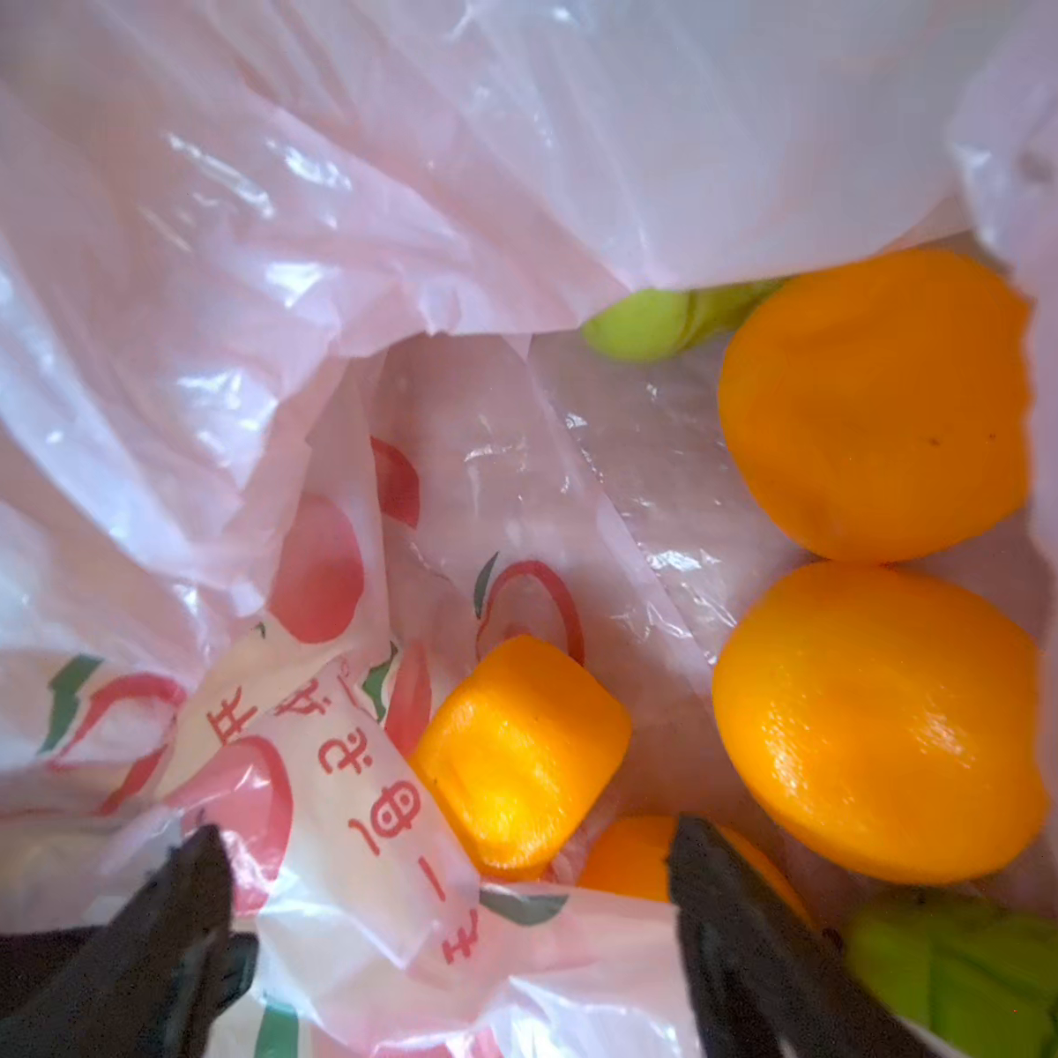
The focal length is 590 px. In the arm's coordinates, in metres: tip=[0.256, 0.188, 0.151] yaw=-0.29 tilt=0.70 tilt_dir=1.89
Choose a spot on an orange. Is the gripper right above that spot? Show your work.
Orange: pixel (882, 724)
Going straight down, the gripper lands at: (589, 733)
Error right in the picture ≈ 0.071 m
Error up in the picture ≈ 0.011 m
Picture right, in the arm's axes = (cos(yaw), sin(yaw)) = (cos(-0.29), sin(-0.29)) = (0.958, -0.286)
Picture up, in the arm's axes = (-sin(yaw), cos(yaw)) = (0.286, 0.958)
Move = error right × picture right + error up × picture up = 0.071 × (0.958, -0.286) + 0.011 × (0.286, 0.958) = (0.071, -0.010) m
New position = tip + move = (0.256, 0.188) + (0.071, -0.010) = (0.327, 0.178) m
Distance to move = √(0.071² + (-0.010)²) = 0.072 m
Lined up (within 0.02 m)? 0.072 ≥ 0.02, so no
